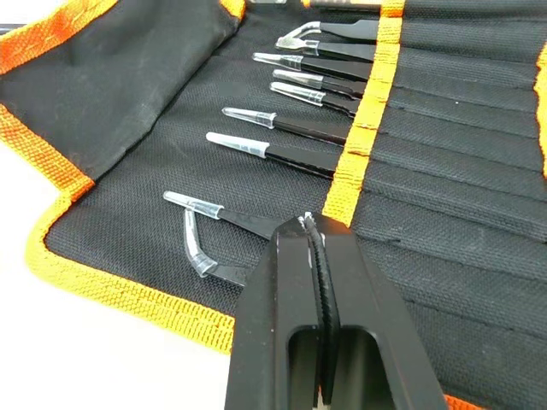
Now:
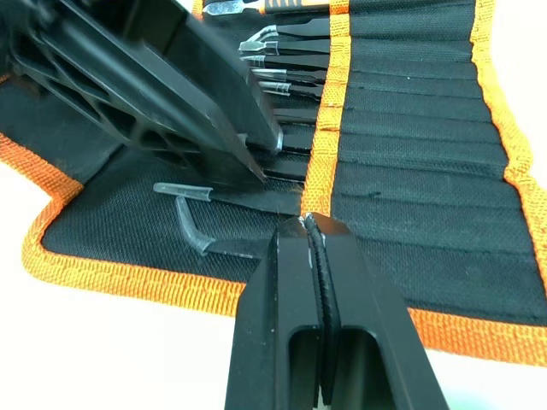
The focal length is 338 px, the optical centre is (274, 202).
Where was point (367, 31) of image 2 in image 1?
[420, 40]
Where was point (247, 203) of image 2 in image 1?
[256, 230]
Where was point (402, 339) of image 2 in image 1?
on the gripper
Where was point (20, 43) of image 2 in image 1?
moved
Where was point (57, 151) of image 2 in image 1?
[74, 141]
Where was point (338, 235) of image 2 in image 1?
on the gripper
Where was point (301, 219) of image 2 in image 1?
on the gripper
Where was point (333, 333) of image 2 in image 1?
on the gripper
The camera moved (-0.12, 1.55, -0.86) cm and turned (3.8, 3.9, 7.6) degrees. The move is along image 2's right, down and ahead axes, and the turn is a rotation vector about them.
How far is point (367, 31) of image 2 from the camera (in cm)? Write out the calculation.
Match in image 1: (420, 40)
Lens distortion: small
Corrected for the turn = (420, 40) rotated by (-3.8, -3.9, -7.6) degrees = (370, 55)
Shift in y = 55 - 31 = 24 px
Pixels from centre = 55 - 202 = -147 px
Depth = (focal length * move down - pixels from centre * move ahead) / shift = (338 * 1.55 - (-147) * (-0.86)) / 24 = (523.9 - 126.42) / 24 = 397.48 / 24 = 16.6 cm
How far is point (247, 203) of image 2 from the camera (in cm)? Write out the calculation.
Match in image 1: (256, 230)
Lens distortion: small
Corrected for the turn = (256, 230) rotated by (-3.8, -3.9, -7.6) degrees = (238, 257)
Shift in y = 257 - 203 = 54 px
Pixels from centre = 257 - 202 = 55 px
Depth = (focal length * move down - pixels from centre * move ahead) / shift = (338 * 1.55 - 55 * (-0.86)) / 54 = (523.9 - (-47.3)) / 54 = 571.2 / 54 = 10.6 cm
